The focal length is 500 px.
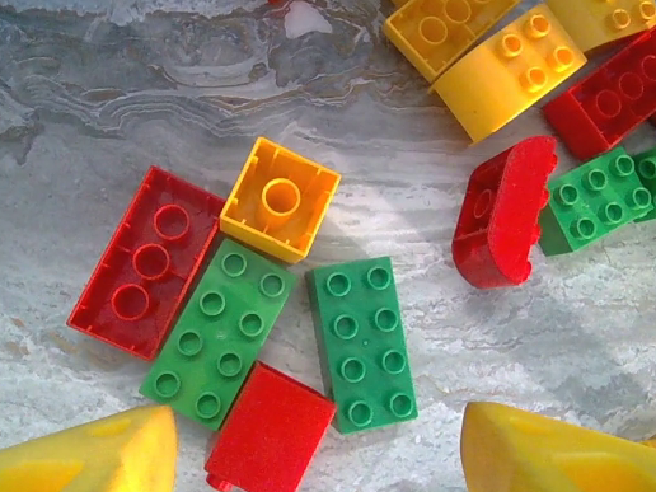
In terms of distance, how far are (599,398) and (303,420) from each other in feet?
0.477

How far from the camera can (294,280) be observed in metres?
0.188

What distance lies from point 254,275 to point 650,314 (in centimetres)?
19.1

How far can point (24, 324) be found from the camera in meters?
0.185

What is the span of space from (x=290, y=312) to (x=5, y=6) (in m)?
0.172

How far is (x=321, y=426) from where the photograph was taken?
17.2 centimetres

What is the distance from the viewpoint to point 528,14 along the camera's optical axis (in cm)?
20.4

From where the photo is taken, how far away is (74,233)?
19.3 cm

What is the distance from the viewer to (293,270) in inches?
8.22

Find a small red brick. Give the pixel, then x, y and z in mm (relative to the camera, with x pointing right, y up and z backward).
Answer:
(272,432), at (-19, -63, -168)

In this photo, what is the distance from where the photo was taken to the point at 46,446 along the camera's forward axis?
0.072 meters

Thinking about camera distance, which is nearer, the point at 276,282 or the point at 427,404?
the point at 276,282

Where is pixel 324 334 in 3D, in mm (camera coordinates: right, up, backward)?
(-1, -34, -189)

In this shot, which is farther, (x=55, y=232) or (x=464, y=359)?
(x=464, y=359)

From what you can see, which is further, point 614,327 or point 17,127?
point 614,327

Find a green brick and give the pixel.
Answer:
(361,341)

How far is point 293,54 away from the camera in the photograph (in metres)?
0.222

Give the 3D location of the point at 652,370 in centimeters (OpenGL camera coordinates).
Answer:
(15.3, -5.9, -23.8)
